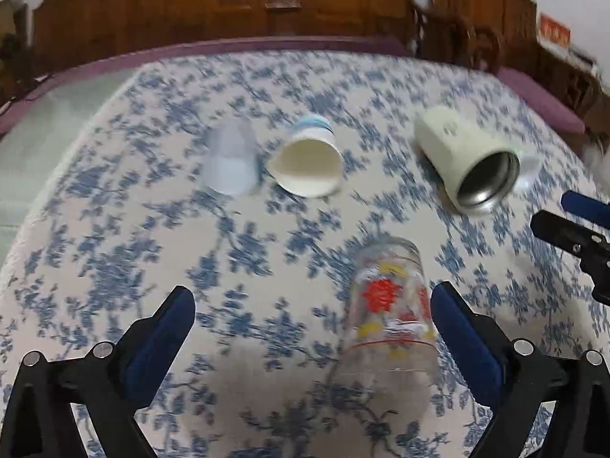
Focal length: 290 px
Were the wrist camera rolled upside down about its lens axis, would the paper cup located at column 307, row 162 show up to the right or left of the cream tumbler located at column 469, row 161? Return JSON.
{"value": "right"}
If this photo were mirrored horizontally, which would appear on the left, the translucent plastic cup located at column 231, row 159 or the cream tumbler located at column 469, row 161? Return JSON.
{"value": "the cream tumbler"}
